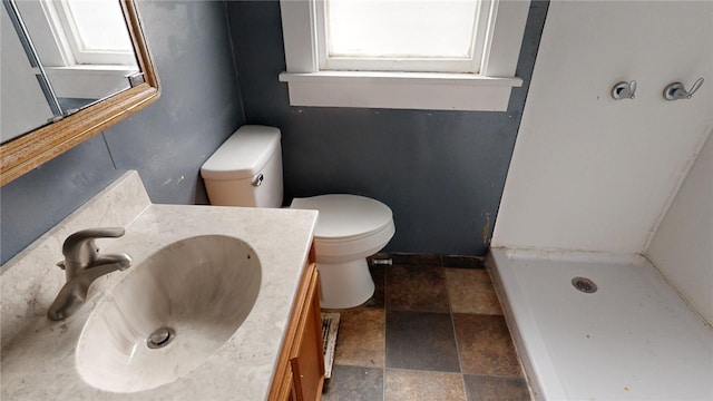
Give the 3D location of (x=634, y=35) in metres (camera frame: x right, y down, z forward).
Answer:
(1.05, -0.62, 1.42)

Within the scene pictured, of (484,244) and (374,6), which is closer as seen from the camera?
(374,6)

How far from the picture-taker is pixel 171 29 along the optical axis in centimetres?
113

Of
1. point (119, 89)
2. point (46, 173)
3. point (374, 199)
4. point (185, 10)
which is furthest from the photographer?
point (374, 199)

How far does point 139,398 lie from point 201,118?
3.19 ft

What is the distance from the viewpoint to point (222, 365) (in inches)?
24.6

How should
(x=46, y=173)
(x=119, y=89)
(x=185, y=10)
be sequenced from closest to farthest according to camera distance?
(x=46, y=173) → (x=119, y=89) → (x=185, y=10)

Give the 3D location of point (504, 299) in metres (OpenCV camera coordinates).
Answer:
(0.68, 0.46, 1.75)

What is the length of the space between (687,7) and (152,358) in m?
2.00

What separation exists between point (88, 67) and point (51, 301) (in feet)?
1.58

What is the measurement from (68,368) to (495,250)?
1806 millimetres

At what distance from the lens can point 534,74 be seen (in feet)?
4.99

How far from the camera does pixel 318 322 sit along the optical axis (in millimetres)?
1128

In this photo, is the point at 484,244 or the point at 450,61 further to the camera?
the point at 484,244

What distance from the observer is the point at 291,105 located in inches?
65.2

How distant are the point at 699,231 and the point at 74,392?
7.20 feet

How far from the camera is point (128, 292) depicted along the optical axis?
805 millimetres

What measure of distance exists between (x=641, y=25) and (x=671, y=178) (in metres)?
0.74

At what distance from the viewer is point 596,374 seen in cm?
144

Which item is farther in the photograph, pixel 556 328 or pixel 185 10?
pixel 556 328

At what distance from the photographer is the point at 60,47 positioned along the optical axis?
2.39 feet

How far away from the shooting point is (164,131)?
1.11 meters

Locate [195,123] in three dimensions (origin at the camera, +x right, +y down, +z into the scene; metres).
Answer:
(-0.55, -0.26, 1.28)
